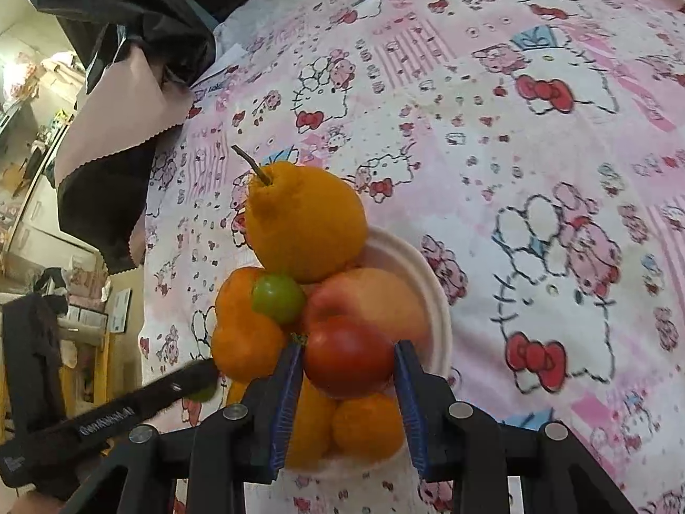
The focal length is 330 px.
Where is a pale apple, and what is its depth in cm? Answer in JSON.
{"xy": [373, 294], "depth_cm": 18.5}
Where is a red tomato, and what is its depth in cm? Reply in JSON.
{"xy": [350, 359], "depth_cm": 11.0}
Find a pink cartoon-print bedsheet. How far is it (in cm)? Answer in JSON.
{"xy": [551, 104], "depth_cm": 20.3}
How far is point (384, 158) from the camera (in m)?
0.286
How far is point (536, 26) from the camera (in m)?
0.226
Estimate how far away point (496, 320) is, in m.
0.195
